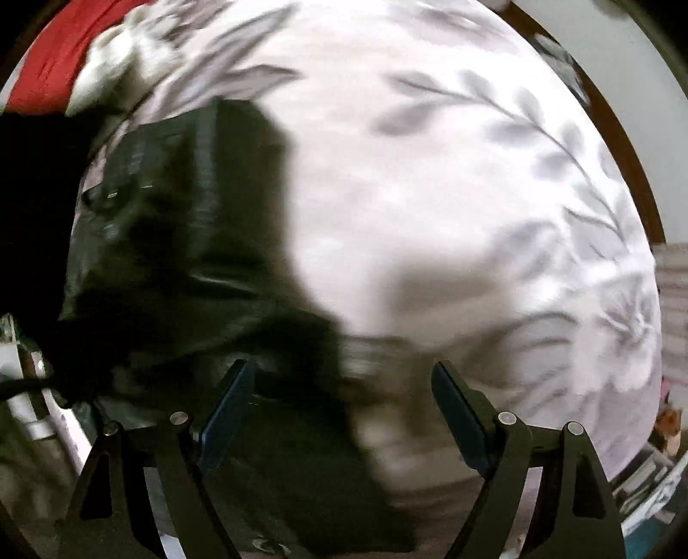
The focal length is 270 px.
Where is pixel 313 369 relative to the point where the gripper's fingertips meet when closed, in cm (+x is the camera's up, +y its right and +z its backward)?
(-1.6, -1.9, -3.3)

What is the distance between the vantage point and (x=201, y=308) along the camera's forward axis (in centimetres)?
16.4

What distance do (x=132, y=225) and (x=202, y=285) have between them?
0.303 ft

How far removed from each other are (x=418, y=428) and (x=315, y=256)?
13.3cm

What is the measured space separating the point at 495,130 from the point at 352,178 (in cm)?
11.0

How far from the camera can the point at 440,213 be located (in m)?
0.148

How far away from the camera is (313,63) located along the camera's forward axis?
0.516 ft

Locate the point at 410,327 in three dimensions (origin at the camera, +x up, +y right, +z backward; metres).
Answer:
(-0.025, 0.041, -0.154)

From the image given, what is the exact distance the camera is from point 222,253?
0.527 ft

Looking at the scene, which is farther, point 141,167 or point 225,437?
point 141,167

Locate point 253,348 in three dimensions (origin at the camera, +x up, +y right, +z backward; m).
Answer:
(-0.040, -0.057, -0.160)

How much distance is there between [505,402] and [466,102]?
21.2 centimetres

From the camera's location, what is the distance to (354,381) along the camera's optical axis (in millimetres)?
160

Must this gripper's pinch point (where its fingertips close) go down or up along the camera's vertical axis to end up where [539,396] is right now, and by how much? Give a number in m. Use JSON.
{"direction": "down", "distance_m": 0.042}

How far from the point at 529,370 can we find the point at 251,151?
248mm

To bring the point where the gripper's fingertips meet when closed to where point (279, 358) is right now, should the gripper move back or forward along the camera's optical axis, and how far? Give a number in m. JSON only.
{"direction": "forward", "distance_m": 0.032}

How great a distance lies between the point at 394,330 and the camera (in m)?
0.155

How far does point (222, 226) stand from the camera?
15.9 centimetres

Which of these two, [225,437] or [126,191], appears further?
[126,191]

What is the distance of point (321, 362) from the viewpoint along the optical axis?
16.1cm

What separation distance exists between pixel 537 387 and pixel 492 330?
0.201 feet

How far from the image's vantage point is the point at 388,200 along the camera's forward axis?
6.04 inches

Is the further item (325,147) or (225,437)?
(325,147)

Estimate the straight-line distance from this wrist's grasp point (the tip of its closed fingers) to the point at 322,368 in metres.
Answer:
0.039

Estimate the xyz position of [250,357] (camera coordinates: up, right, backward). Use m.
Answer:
(-0.046, -0.059, -0.160)
